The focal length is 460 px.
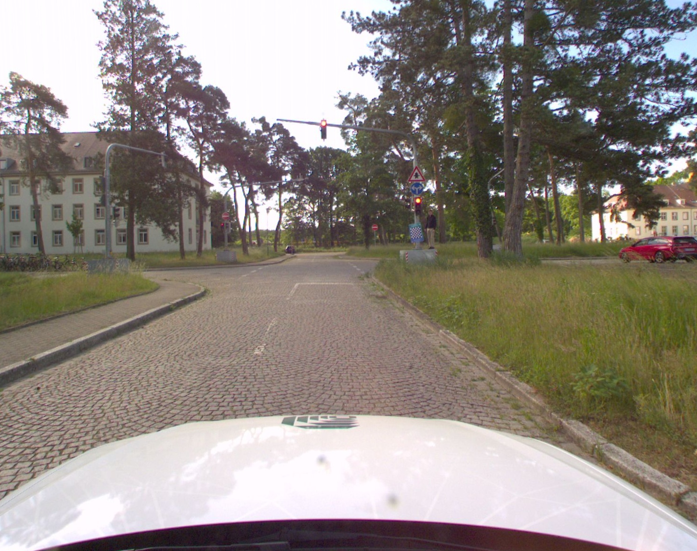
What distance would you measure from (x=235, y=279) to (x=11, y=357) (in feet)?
50.4

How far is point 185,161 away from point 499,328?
34.2 metres

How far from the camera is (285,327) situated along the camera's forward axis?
8.41 metres

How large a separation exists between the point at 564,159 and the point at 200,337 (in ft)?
75.5

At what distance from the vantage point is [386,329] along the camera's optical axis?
848cm

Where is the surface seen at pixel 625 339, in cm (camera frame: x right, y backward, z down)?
(286, -509, 64)

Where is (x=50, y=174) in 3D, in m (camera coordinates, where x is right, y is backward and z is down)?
(-40.28, -57.71, -13.44)

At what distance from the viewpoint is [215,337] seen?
7611mm

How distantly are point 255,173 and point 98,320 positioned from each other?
33.4 m

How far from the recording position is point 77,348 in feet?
23.4

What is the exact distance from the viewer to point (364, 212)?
1900 inches

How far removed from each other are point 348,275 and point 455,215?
103 ft

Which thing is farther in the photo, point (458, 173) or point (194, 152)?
point (458, 173)

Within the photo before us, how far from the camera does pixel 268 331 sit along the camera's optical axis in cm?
793

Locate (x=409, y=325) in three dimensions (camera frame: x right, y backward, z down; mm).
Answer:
(1157, -9312, 963)

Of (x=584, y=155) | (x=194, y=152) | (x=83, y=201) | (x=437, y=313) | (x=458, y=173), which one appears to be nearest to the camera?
(x=437, y=313)

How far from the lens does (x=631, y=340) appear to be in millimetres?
5502

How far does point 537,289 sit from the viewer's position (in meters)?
7.07

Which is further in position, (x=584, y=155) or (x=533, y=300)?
(x=584, y=155)

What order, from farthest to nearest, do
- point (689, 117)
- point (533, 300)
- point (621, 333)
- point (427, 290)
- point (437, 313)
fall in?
point (689, 117) → point (427, 290) → point (437, 313) → point (533, 300) → point (621, 333)

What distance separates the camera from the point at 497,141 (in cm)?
2462

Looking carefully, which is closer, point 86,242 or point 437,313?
point 437,313

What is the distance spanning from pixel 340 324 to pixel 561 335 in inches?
171
